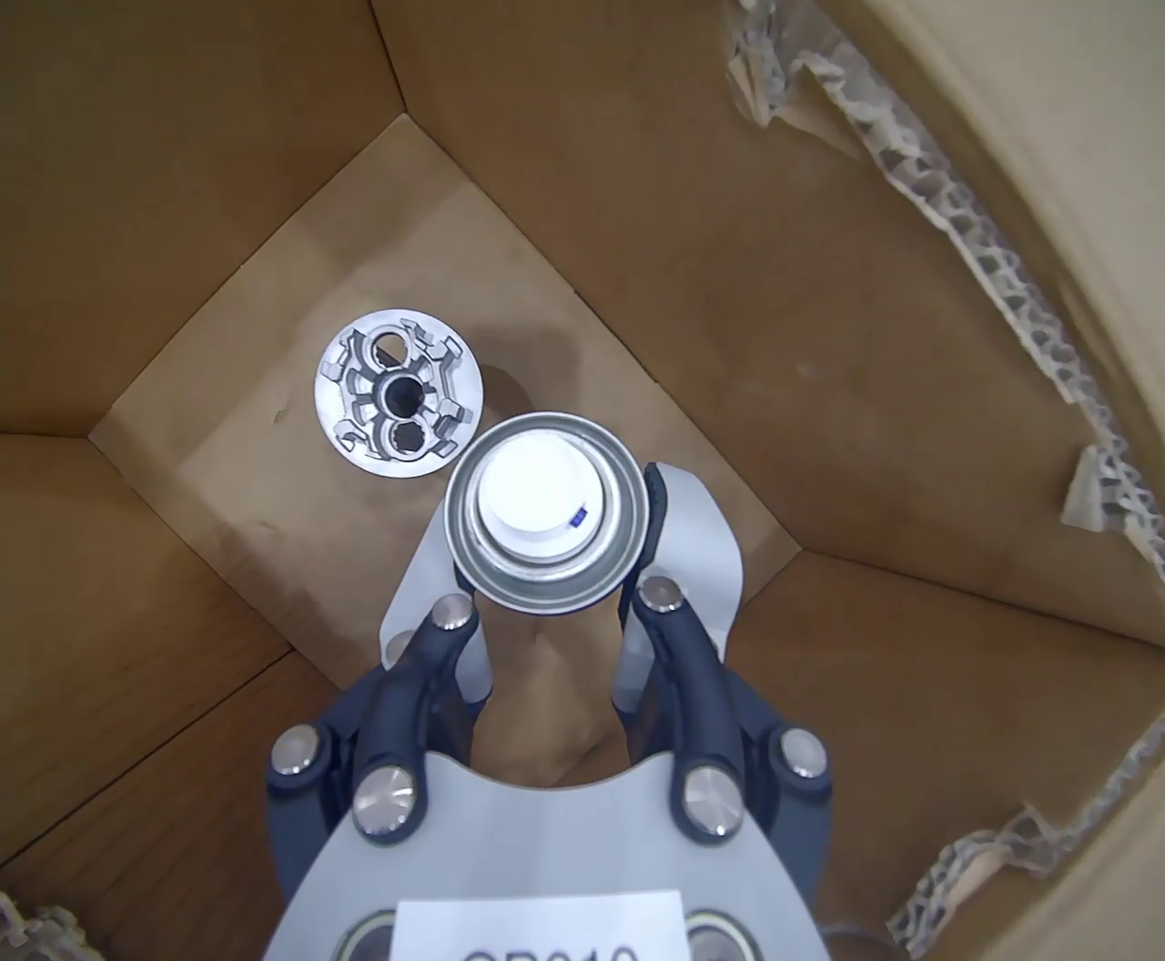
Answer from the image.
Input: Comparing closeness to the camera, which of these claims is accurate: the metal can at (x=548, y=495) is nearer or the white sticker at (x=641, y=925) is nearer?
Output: the white sticker is nearer
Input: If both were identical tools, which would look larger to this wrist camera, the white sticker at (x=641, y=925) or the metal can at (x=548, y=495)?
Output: the white sticker
